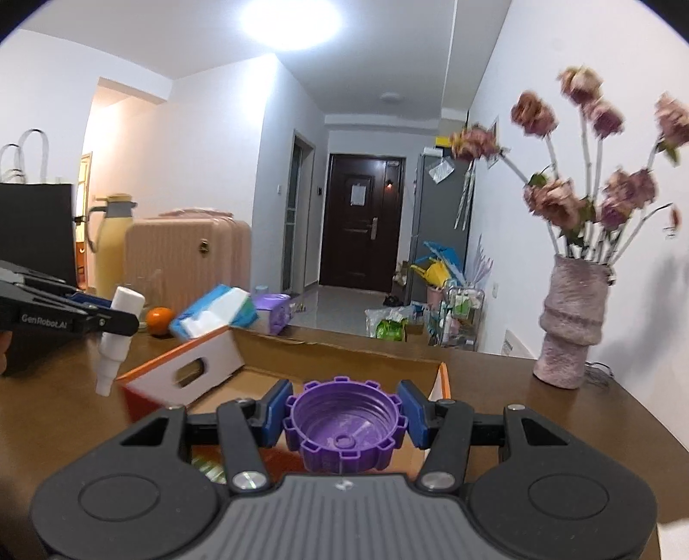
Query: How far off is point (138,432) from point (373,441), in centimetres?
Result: Around 8.3 centimetres.
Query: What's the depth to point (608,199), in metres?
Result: The camera is 0.341 metres from point (608,199).
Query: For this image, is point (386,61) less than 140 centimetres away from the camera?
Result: No.
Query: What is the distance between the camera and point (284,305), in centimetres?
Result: The camera is 68.9 centimetres from point (284,305).
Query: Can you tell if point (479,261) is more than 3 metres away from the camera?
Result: No.
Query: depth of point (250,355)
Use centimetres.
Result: Somewhere near 48.3 centimetres.
